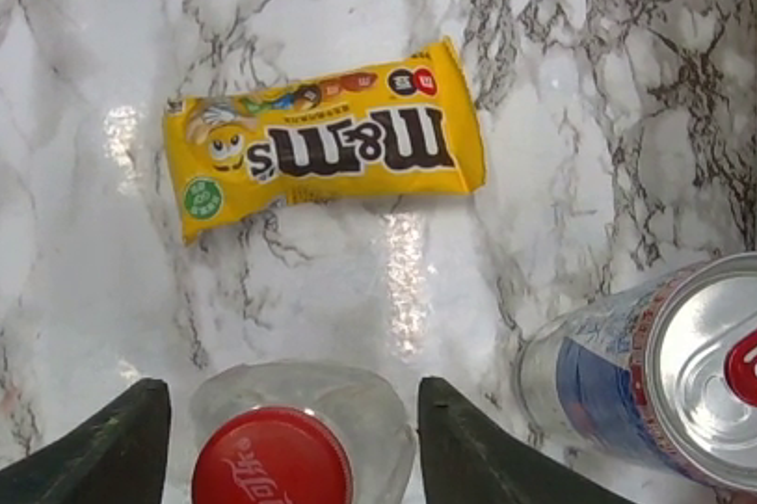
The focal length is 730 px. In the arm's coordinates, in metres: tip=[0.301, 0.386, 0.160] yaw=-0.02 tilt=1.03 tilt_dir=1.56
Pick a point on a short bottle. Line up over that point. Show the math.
Short bottle: at (305, 458)
Where the gripper would land: (291, 396)
Error right in the image ≈ 0.003 m
Error up in the image ≈ -0.012 m
Image right, in the arm's axes = (cos(yaw), sin(yaw)) = (cos(-0.02), sin(-0.02)) = (1.000, -0.020)
Image up, in the arm's axes = (-sin(yaw), cos(yaw)) = (0.020, 1.000)
Move = error right * image right + error up * image up = 0.003 * (1.000, -0.020) + (-0.012) * (0.020, 1.000) = (0.003, -0.012) m
Goal = tip + move = (0.301, 0.386) + (0.003, -0.012) = (0.304, 0.374) m
Length of the move = sqrt(0.003^2 + (-0.012)^2) = 0.012 m
Lined up to begin with (within 0.02 m)? 0.012 < 0.02, so yes
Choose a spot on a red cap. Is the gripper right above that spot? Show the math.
Red cap: at (272, 482)
Where the gripper would land: (291, 396)
Error right in the image ≈ -0.003 m
Error up in the image ≈ -0.016 m
Image right, in the arm's axes = (cos(yaw), sin(yaw)) = (cos(-0.02), sin(-0.02)) = (1.000, -0.020)
Image up, in the arm's axes = (-sin(yaw), cos(yaw)) = (0.020, 1.000)
Move = error right * image right + error up * image up = -0.003 * (1.000, -0.020) + (-0.016) * (0.020, 1.000) = (-0.003, -0.016) m
Goal = tip + move = (0.301, 0.386) + (-0.003, -0.016) = (0.298, 0.370) m
Length of the move = sqrt((-0.003)^2 + (-0.016)^2) = 0.016 m
Lined up (within 0.02 m)? 0.016 < 0.02, so yes
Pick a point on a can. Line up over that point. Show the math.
Can: at (735, 371)
Where the gripper would land: (291, 396)
Error right in the image ≈ 0.095 m
Error up in the image ≈ 0.004 m
Image right, in the arm's axes = (cos(yaw), sin(yaw)) = (cos(-0.02), sin(-0.02)) = (1.000, -0.020)
Image up, in the arm's axes = (-sin(yaw), cos(yaw)) = (0.020, 1.000)
Move = error right * image right + error up * image up = 0.095 * (1.000, -0.020) + 0.004 * (0.020, 1.000) = (0.095, 0.002) m
Goal = tip + move = (0.301, 0.386) + (0.095, 0.002) = (0.396, 0.388) m
Length of the move = sqrt(0.095^2 + 0.002^2) = 0.095 m
Lined up to begin with (within 0.02 m)? 0.095 >= 0.02, so no
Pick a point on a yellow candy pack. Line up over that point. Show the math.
Yellow candy pack: at (384, 129)
Where the gripper would land: (291, 396)
Error right in the image ≈ 0.029 m
Error up in the image ≈ 0.104 m
Image right, in the arm's axes = (cos(yaw), sin(yaw)) = (cos(-0.02), sin(-0.02)) = (1.000, -0.020)
Image up, in the arm's axes = (-sin(yaw), cos(yaw)) = (0.020, 1.000)
Move = error right * image right + error up * image up = 0.029 * (1.000, -0.020) + 0.104 * (0.020, 1.000) = (0.031, 0.103) m
Goal = tip + move = (0.301, 0.386) + (0.031, 0.103) = (0.332, 0.489) m
Length of the move = sqrt(0.031^2 + 0.103^2) = 0.108 m
Lined up to begin with (within 0.02 m)? 0.108 >= 0.02, so no
